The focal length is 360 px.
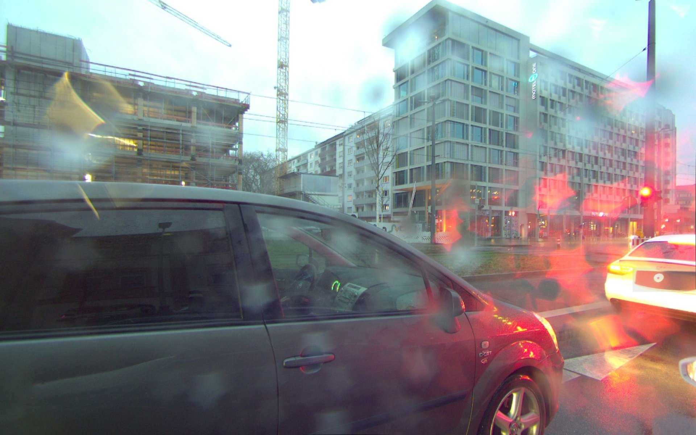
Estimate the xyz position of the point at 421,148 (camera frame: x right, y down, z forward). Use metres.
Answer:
(11.89, -11.56, 60.25)

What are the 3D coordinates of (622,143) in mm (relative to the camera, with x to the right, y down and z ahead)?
(60145, -16400, 78919)

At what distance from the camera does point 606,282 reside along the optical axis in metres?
5.64

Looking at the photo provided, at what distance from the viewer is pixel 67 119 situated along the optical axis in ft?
118

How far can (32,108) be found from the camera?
3459cm

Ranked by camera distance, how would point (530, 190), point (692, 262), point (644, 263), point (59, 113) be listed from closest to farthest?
1. point (692, 262)
2. point (644, 263)
3. point (59, 113)
4. point (530, 190)

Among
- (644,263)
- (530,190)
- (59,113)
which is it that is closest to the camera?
(644,263)

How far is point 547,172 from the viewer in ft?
213

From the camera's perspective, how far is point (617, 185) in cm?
7784

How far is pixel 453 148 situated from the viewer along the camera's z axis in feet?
184

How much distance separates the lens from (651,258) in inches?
206

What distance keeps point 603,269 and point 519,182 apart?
212 feet

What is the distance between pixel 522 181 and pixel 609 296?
214 feet

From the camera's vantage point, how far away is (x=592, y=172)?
72955 mm

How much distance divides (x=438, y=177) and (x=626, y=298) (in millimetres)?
52330

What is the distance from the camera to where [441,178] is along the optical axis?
2190 inches

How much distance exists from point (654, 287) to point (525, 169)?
6573 centimetres

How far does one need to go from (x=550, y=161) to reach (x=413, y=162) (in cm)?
2639

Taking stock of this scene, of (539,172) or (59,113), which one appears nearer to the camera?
(59,113)

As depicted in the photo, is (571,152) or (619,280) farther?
(571,152)

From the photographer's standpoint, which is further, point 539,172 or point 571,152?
point 571,152

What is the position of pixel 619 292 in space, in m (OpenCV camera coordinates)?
(4.12, 1.06, 5.46)

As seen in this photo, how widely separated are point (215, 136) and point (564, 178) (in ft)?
203
